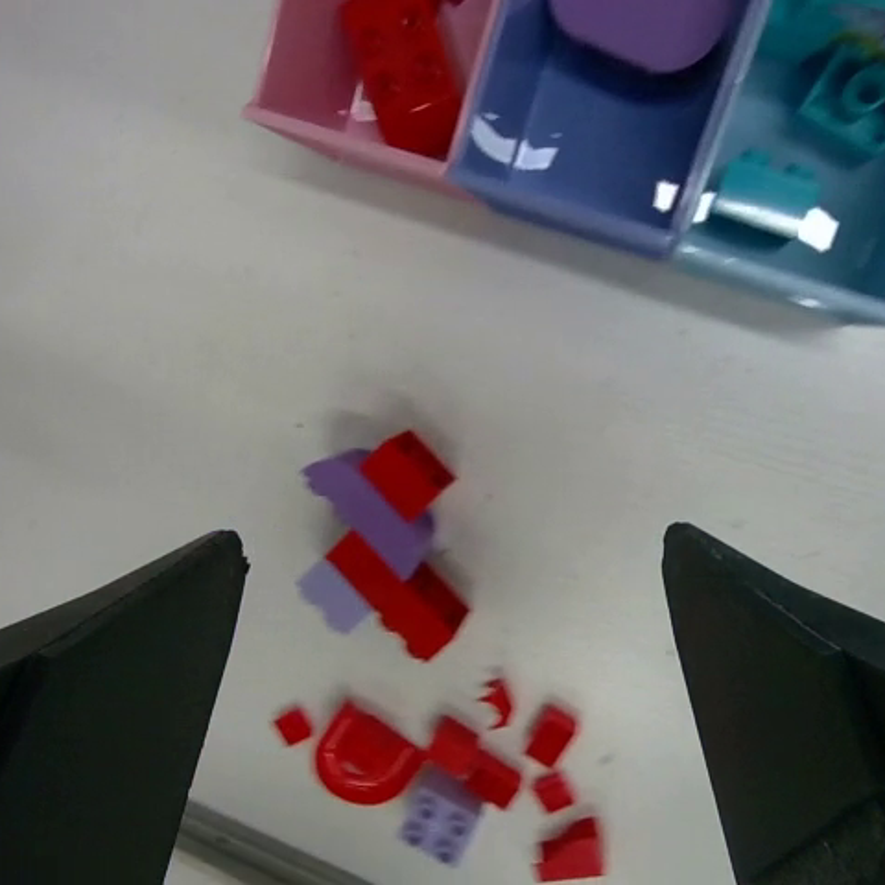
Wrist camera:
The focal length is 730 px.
Query: Which edge of the photo, left or right, is the pink bin @ x=308, y=96 nearer to?
(A) left
(B) right
Result: A
Query: To shove the pink bin @ x=308, y=96 toward the middle of the image, which side of it do you press on, right or left?
(A) right
(B) left
Result: B
Query: Gust hitting the purple-blue bin @ x=587, y=146 on its centre-facing side: would it move left or right in the photo?
(A) left
(B) right
Result: B
